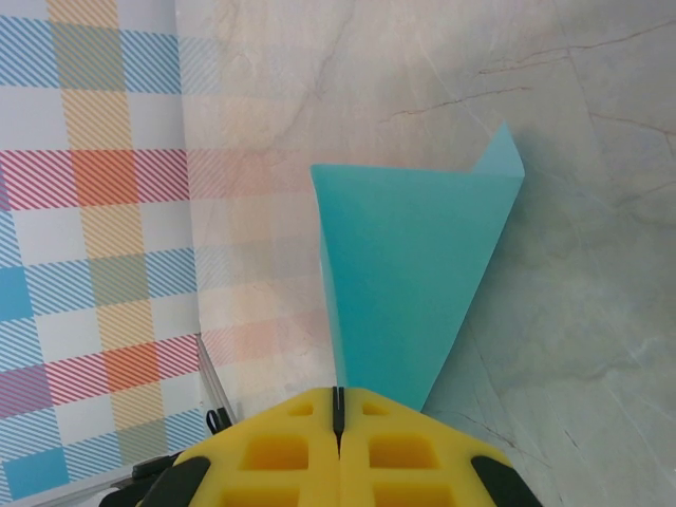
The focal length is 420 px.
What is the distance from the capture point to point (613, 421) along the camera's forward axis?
104mm

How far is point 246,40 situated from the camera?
32.3cm

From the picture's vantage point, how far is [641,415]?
0.321 ft

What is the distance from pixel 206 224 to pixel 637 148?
53.1 cm

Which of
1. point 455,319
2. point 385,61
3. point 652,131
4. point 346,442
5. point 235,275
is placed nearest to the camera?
point 346,442

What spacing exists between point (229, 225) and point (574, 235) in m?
0.380

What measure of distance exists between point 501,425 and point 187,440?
0.871 metres

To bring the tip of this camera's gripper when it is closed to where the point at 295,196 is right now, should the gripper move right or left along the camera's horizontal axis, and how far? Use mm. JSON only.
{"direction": "left", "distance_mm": 26}

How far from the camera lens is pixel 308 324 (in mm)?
279

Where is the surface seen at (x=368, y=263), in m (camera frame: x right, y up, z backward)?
(0.010, -0.002, -0.122)

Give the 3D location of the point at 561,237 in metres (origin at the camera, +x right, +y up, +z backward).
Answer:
(0.061, 0.005, -0.110)

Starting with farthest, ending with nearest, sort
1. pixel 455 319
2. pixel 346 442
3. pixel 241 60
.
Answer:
pixel 241 60
pixel 455 319
pixel 346 442

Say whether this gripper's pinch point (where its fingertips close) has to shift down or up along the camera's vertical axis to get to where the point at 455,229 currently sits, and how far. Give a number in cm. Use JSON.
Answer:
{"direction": "up", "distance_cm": 4.3}

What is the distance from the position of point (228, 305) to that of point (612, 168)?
45.5 centimetres

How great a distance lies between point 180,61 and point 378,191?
0.593 meters

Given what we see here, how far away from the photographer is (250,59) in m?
0.317

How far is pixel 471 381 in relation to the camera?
0.485 ft

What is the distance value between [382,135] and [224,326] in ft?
1.378

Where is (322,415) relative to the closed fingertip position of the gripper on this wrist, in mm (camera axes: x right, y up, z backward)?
(-3, 6, 17)

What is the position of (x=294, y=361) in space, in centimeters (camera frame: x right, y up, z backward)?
(-2.9, -8.1, -31.5)

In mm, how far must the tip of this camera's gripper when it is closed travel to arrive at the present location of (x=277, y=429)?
25

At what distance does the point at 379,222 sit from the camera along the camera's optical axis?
12.2 cm

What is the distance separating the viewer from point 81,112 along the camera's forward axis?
0.619 metres

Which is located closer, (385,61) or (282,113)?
(385,61)

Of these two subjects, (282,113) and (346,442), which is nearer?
(346,442)

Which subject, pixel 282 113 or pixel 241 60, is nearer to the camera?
pixel 282 113

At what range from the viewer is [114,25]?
609mm
